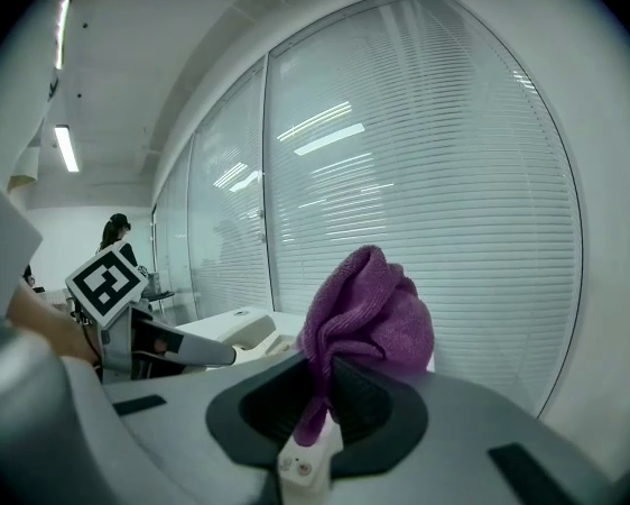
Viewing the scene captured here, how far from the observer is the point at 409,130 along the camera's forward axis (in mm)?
416

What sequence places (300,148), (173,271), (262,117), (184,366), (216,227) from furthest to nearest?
(173,271) > (216,227) > (262,117) > (300,148) > (184,366)

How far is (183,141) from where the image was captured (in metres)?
1.534

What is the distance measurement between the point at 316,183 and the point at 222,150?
86.9 cm

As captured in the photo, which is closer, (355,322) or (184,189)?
(355,322)

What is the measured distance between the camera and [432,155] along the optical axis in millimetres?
390

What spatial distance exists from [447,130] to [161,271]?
360.2 centimetres

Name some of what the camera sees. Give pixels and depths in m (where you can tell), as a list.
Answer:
- person (118, 233)
- phone (238, 327)
- cloth (367, 310): 0.088 m

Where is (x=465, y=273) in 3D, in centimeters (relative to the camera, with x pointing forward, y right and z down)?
(35.7, 40.0, 4.9)

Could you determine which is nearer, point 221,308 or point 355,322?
point 355,322

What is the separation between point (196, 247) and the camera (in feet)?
4.076

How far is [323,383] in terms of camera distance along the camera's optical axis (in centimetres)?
8.8

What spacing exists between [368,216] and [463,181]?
0.292m

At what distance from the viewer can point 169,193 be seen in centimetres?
187.1

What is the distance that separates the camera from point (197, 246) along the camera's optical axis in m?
1.227

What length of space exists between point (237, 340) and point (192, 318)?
1802 millimetres

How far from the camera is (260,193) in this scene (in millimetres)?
736

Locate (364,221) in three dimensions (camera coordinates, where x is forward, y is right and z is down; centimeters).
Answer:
(51.4, 15.5, -9.7)
